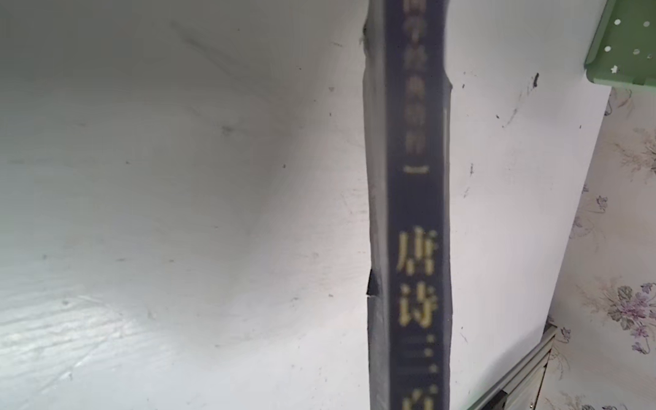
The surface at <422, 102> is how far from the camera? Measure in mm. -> 66
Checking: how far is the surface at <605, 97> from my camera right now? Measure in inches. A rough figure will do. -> 20
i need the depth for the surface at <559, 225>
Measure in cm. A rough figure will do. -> 51
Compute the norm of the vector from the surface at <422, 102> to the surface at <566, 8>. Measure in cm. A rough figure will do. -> 38
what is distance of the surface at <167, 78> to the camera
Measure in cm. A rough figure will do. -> 16
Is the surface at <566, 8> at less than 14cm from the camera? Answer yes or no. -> no
